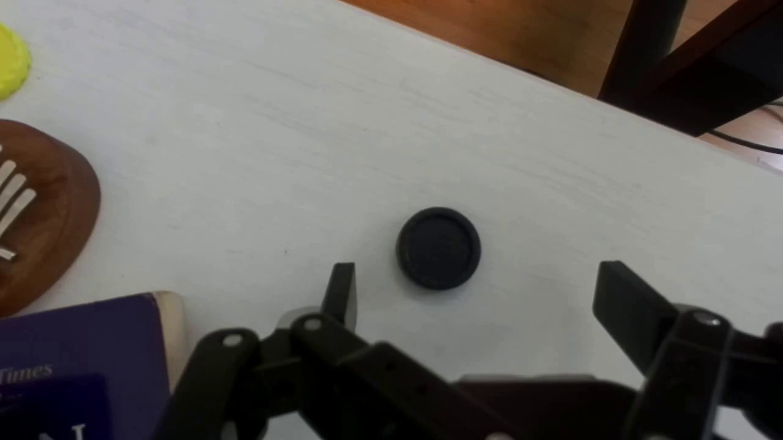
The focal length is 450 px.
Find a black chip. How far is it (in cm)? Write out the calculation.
Pixel: (438, 248)
Endpoints: (396, 249), (481, 249)
Size in pixels = 481 - 396 = 85 px
Real size ≈ 3.2 cm
Depth = focal length · real size / size in pixels = 450 · 3.2 / 85 = 16.9 cm
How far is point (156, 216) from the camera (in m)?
0.165
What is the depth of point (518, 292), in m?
0.172
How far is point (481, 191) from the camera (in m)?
0.178
